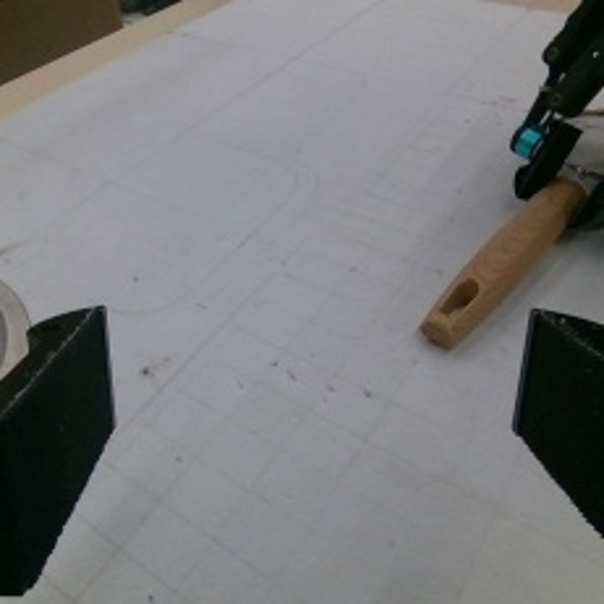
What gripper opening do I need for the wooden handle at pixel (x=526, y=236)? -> About 2.0 centimetres.
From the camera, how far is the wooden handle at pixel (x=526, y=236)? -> About 25.7 centimetres.
